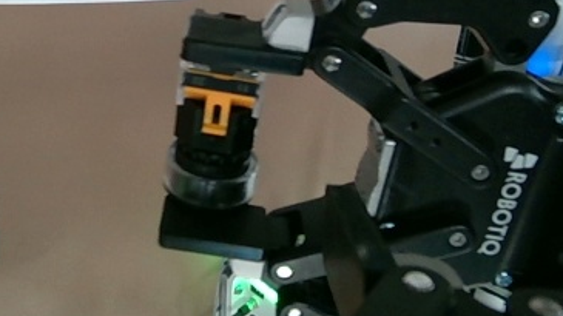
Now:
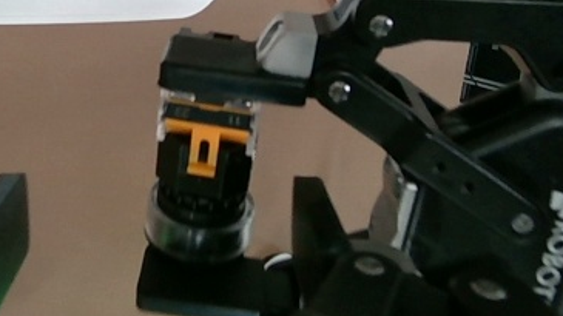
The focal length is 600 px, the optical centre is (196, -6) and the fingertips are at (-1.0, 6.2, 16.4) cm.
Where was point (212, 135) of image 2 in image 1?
[224, 100]
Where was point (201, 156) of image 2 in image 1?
[214, 118]
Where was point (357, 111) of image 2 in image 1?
[346, 80]
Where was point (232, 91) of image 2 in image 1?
[241, 63]
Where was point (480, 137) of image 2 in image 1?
[448, 102]
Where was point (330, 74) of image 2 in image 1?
[324, 49]
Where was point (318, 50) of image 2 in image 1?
[315, 29]
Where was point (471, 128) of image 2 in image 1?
[441, 95]
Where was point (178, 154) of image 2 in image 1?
[194, 117]
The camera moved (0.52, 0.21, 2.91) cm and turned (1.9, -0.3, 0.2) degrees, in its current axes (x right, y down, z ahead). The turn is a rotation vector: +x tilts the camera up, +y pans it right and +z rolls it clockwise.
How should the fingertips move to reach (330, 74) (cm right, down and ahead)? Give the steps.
In image 1: (324, 49)
Lens distortion: small
Corrected for the turn = (324, 49) rotated by (-1.9, 0.3, -0.2) degrees = (328, 69)
Disparity in y = 69 - 74 = -5 px, too small to triangulate
Depth ≈ 15.2 cm
Right of the camera = (x - centre x) · depth / focal length = (330 - 196) · 15.2 / 600 = 3.4 cm
Down from the camera = (y - centre y) · depth / focal length = (74 - (-6)) · 15.2 / 600 = 2.0 cm
From the fingertips = (right, down, depth) - fingertips = (3.4, 2.0, 15.2) - (-1.0, 6.2, 16.4) = (4.4, -4.2, -1.2) cm
Between the fingers? no
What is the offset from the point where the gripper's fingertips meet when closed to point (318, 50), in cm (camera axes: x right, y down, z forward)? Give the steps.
In image 1: (315, 29)
Lens distortion: small
Corrected for the turn = (315, 29) rotated by (-1.9, 0.3, -0.2) degrees = (319, 49)
Disparity in x = 319 - 318 = 1 px, too small to triangulate
Depth ≈ 15.5 cm
Right of the camera = (x - centre x) · depth / focal length = (318 - 196) · 15.5 / 600 = 3.2 cm
Down from the camera = (y - centre y) · depth / focal length = (50 - (-6)) · 15.5 / 600 = 1.4 cm
From the fingertips = (right, down, depth) - fingertips = (3.2, 1.4, 15.5) - (-1.0, 6.2, 16.4) = (4.2, -4.8, -0.9) cm
Between the fingers? no
